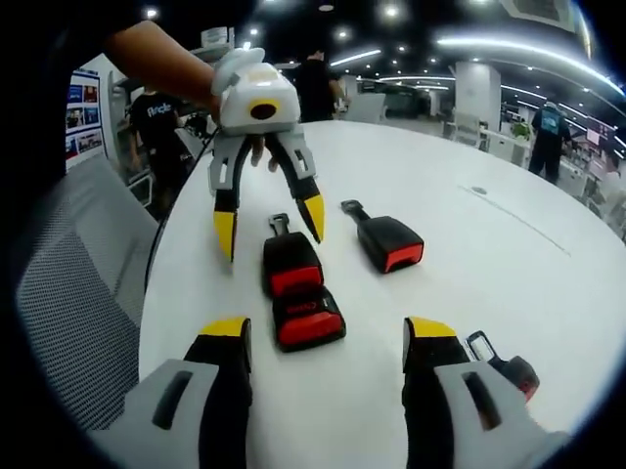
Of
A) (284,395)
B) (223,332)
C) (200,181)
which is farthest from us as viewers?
(200,181)

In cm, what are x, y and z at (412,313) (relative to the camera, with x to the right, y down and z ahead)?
(8.2, 7.3, 16.1)

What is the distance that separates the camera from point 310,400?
109mm

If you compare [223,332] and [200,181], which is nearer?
[223,332]

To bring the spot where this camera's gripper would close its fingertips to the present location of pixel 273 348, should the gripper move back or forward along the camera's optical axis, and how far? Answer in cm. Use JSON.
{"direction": "forward", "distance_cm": 2.1}

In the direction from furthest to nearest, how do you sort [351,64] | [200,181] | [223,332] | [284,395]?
[351,64]
[200,181]
[284,395]
[223,332]

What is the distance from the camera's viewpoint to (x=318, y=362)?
135mm

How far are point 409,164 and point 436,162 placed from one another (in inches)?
4.28

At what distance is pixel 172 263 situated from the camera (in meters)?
0.24

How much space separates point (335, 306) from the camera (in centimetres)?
14.9

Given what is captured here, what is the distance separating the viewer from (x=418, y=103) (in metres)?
4.28

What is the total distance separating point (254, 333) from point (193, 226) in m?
0.26

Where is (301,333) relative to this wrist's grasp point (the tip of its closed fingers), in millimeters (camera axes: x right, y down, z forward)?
(-17, 10, 8)

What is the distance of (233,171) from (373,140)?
74.7 cm

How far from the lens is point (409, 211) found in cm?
30.1

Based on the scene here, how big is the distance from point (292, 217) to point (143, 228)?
10.73 inches

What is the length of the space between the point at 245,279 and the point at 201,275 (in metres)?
0.06

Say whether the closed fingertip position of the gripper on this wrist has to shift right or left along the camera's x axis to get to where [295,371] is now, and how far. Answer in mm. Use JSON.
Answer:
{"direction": "left", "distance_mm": 22}

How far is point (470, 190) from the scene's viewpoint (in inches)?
14.05

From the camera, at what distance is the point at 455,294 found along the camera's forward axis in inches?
6.58

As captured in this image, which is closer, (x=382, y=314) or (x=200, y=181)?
(x=382, y=314)

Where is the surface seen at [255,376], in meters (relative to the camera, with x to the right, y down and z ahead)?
(-0.049, 0.112, 0.125)

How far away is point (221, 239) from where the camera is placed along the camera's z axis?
0.19m

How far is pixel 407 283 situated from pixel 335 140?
78.2cm

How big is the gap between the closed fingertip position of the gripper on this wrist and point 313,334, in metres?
0.02

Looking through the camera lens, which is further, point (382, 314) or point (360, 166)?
point (360, 166)

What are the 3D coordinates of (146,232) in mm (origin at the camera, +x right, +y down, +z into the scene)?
(-304, 1, 269)
